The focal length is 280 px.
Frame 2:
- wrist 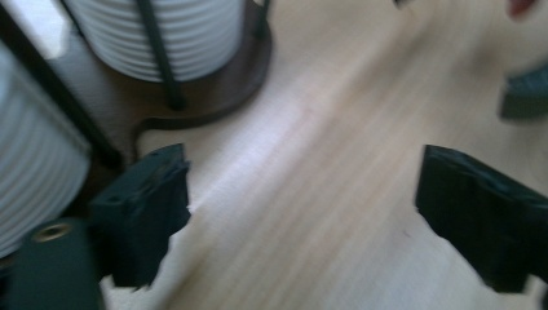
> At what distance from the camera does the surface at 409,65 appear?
I'd estimate 187 mm.
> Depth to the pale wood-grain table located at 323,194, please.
About 139 mm from the camera.
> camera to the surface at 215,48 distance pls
Somewhere near 135 mm.
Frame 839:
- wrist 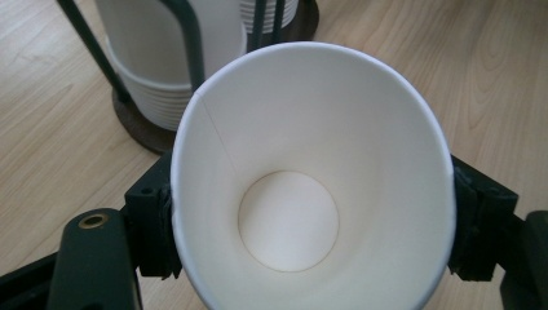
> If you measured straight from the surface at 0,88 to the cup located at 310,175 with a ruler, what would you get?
About 224 mm apart.
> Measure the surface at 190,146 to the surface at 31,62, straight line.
Around 215 mm.
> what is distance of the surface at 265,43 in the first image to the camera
The surface at 265,43 in the first image sits about 159 mm away.
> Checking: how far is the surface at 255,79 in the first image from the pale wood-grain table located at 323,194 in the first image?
Best guess: 69 mm.
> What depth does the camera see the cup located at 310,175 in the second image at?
About 131 mm from the camera.
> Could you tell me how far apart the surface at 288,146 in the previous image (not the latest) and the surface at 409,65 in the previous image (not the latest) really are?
Estimated: 108 mm.
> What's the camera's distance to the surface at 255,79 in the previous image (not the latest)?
It's roughly 148 mm from the lens.
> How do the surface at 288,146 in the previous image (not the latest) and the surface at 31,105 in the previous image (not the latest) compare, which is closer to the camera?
That would be the surface at 31,105 in the previous image (not the latest).
